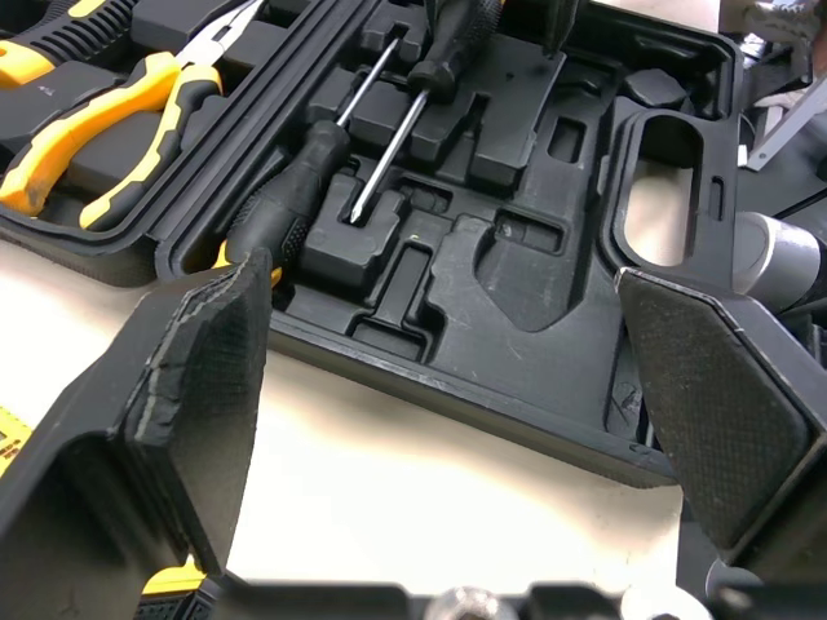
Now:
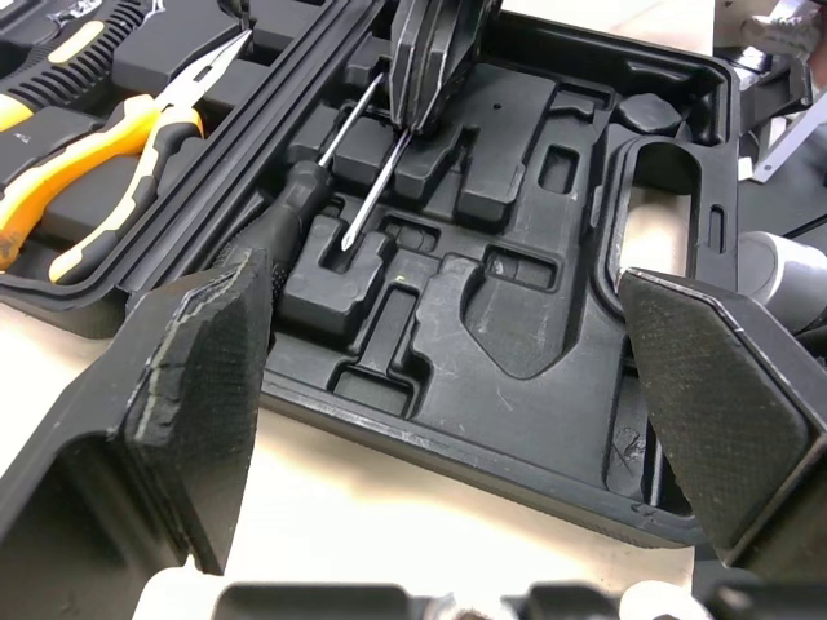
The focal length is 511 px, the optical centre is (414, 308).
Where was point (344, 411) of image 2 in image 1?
[365, 354]
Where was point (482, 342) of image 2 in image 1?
[493, 297]
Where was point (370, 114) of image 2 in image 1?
[384, 79]
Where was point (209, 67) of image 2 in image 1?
[228, 27]
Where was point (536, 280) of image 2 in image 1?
[543, 244]
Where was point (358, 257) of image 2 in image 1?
[375, 214]
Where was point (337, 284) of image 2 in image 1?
[356, 239]
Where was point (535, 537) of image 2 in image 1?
[539, 477]
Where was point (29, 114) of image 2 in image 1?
[51, 67]
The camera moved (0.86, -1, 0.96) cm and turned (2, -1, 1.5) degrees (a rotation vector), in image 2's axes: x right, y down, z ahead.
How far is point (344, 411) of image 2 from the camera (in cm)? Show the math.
Match in image 1: (365, 354)
Lens distortion: small
With the camera's turn undone = (365, 354) rotated by (-2, 1, -1.5) degrees = (375, 373)
Disparity in y = 373 - 411 = -38 px
Pixels from centre = 373 - 308 = 65 px
Depth = (focal length × move down - pixels from centre × move ahead) / disparity = (511 × (-1) - 65 × 0.96) / (-38) = (-511 - 62.4) / (-38) = -573.4 / (-38) = 15.1 cm
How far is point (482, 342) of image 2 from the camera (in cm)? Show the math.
Match in image 1: (493, 297)
Lens distortion: small
With the camera's turn undone = (493, 297) rotated by (-2, 1, -1.5) degrees = (502, 313)
Disparity in y = 313 - 342 = -29 px
Pixels from centre = 313 - 308 = 5 px
Depth = (focal length × move down - pixels from centre × move ahead) / disparity = (511 × (-1) - 5 × 0.96) / (-29) = (-511 - 4.8) / (-29) = -515.8 / (-29) = 17.8 cm
